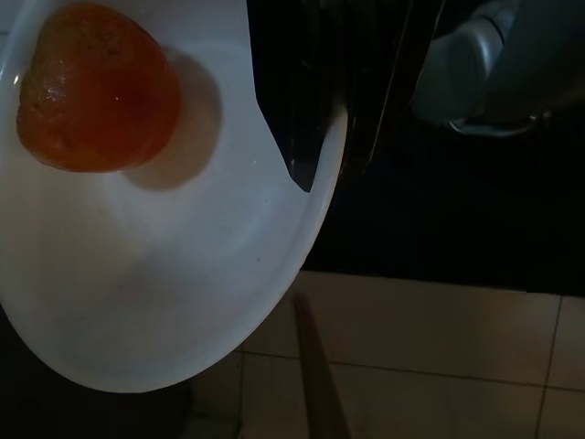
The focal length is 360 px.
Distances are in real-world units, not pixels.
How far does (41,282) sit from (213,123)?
0.09 metres

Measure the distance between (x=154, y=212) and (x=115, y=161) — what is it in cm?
2.6

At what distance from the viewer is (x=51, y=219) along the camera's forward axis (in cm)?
15.3

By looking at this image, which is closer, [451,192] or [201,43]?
[201,43]

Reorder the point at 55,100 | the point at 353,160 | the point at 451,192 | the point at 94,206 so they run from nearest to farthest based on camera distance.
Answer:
the point at 353,160, the point at 55,100, the point at 94,206, the point at 451,192

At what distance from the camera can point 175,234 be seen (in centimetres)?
14.6

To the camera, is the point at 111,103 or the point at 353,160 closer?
the point at 353,160

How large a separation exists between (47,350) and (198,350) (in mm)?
59

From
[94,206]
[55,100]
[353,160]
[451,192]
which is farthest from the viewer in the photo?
[451,192]

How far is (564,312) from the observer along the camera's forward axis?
0.60m

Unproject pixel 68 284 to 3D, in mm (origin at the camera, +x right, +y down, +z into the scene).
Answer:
(-87, 23, 141)

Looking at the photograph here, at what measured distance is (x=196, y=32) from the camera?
14.0cm

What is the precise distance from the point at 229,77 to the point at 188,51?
0.95 inches

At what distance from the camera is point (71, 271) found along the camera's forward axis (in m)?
0.14

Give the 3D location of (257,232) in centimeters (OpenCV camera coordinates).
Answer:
(-1.1, 0.2, 11.9)

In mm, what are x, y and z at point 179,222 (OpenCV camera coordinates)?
(-45, -1, 147)

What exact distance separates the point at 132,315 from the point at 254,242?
0.05 m

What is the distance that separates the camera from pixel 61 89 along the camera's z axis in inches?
4.82

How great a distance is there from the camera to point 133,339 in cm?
11.9

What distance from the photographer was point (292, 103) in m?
0.07

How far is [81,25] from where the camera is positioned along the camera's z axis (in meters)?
0.12

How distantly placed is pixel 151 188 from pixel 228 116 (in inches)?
1.81
